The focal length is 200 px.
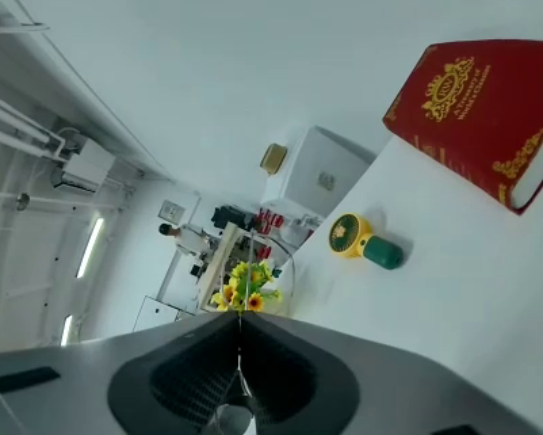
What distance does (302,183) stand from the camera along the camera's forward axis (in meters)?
0.68

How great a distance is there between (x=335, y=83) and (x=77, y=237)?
16.765 feet

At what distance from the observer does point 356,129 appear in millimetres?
630

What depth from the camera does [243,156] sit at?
51.37 inches

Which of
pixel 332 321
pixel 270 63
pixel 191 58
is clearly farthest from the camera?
pixel 191 58

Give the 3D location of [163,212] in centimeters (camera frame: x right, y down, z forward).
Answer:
(-258.8, -12.1, 448.3)

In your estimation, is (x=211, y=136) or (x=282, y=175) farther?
(x=211, y=136)

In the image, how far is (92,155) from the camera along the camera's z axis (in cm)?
214.9

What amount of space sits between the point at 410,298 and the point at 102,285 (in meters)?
5.84

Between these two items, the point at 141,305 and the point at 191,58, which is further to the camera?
the point at 141,305

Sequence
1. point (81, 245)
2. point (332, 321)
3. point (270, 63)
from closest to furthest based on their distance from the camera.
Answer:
1. point (332, 321)
2. point (270, 63)
3. point (81, 245)

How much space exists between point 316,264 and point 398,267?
216mm

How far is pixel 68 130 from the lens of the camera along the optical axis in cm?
170.2

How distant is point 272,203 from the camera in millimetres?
793

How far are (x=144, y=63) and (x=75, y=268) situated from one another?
4925 millimetres

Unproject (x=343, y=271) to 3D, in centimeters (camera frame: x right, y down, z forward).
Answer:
(13.3, 9.9, 36.9)

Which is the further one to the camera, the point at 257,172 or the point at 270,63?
the point at 257,172

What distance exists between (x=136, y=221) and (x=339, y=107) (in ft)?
16.62

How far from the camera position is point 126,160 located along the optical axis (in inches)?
139.10

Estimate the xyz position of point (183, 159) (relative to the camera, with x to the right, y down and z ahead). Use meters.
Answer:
(-0.936, -0.629, 2.015)

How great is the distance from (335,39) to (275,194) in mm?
486

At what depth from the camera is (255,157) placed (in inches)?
48.90

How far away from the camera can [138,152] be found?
8.875 ft
